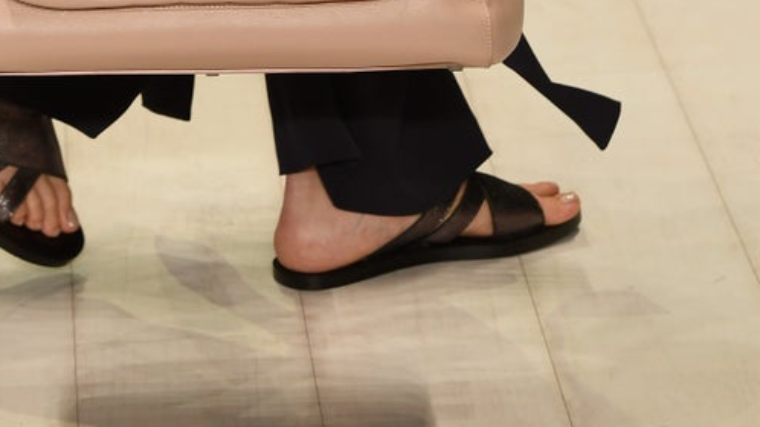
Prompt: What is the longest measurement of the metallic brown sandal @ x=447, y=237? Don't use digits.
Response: Twenty-six centimetres.

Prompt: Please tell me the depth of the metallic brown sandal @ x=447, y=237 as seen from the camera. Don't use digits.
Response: Two hundred seventy centimetres.

